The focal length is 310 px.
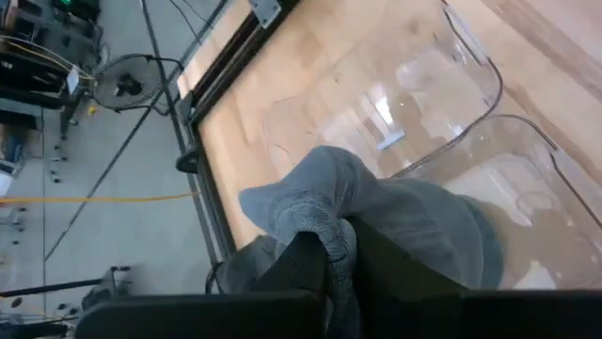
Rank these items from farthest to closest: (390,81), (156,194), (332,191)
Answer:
1. (156,194)
2. (390,81)
3. (332,191)

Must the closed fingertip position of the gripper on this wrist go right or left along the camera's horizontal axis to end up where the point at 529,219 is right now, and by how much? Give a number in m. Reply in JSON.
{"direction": "right", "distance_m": 0.226}

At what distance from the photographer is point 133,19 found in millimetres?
3313

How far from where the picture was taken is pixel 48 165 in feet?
14.10

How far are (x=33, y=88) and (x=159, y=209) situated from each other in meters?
2.92

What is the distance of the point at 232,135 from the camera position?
0.63 m

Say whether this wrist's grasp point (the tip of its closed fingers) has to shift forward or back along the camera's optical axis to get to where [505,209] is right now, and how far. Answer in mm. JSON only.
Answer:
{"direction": "forward", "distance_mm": 219}

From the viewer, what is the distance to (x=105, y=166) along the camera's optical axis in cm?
327.3

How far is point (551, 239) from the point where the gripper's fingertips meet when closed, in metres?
0.31

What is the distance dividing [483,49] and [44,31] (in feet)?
16.18

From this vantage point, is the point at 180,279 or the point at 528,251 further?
the point at 180,279

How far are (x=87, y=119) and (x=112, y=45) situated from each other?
0.96 meters

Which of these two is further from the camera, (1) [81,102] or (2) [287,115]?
(1) [81,102]

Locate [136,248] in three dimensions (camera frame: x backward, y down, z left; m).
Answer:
(-2.627, 0.654, 1.445)

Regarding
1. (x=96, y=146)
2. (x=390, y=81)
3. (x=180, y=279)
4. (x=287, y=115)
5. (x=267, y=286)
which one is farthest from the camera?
(x=96, y=146)

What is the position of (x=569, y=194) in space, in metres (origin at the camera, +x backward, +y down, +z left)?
(-0.298, 0.022, -0.263)

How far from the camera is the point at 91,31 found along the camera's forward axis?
157.51 inches

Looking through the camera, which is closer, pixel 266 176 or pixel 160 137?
pixel 266 176

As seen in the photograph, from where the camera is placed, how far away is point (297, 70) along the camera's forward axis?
0.54 meters

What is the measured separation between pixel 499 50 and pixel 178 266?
2333 mm

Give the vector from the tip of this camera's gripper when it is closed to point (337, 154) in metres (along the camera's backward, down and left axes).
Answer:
(-0.009, -0.026, -0.003)

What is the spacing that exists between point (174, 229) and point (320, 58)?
84.65 inches

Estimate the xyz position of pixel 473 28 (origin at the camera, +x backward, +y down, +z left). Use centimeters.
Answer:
(-37.0, -17.7, -20.9)

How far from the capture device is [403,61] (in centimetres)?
42.1

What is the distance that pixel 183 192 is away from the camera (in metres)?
2.29

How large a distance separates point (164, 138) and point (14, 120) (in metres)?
2.85

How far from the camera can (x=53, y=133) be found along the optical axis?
4.17 metres
